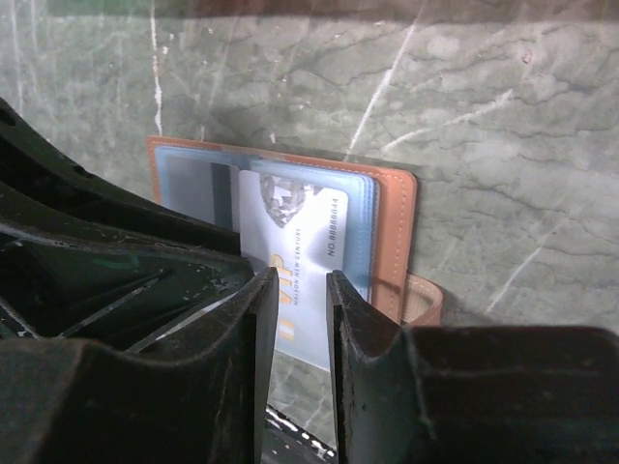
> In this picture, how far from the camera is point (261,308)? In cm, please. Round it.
roughly 10 centimetres
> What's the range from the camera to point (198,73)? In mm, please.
roughly 187 millimetres
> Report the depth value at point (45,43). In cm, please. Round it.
roughly 26 centimetres
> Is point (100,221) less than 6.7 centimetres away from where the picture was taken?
no
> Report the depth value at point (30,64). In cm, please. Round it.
roughly 28 centimetres
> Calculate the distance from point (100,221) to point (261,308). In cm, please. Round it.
roughly 10 centimetres
